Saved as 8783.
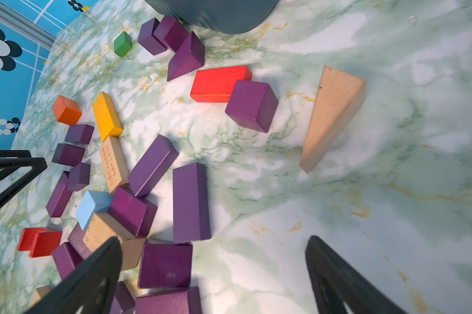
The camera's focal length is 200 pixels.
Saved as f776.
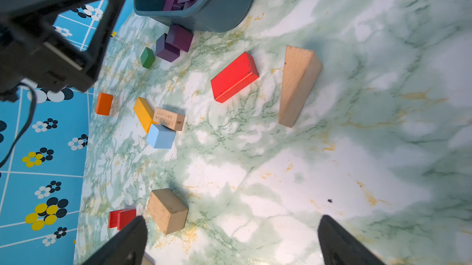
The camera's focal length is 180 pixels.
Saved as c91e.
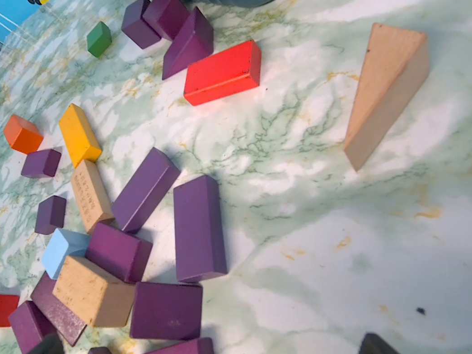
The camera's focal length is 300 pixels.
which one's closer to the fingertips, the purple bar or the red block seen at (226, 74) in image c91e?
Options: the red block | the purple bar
the purple bar
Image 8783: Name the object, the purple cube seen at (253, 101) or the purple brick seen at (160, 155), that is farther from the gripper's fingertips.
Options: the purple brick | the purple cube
the purple brick
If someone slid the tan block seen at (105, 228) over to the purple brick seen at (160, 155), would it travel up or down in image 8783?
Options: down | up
up
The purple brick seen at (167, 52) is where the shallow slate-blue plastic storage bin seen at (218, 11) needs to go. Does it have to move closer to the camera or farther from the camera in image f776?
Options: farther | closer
farther
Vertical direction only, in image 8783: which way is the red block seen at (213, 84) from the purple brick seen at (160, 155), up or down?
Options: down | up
up
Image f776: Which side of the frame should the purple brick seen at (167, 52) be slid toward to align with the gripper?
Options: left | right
right
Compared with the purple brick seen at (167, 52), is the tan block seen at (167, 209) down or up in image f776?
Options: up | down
down
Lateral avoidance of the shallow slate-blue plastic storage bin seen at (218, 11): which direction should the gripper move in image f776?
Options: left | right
right
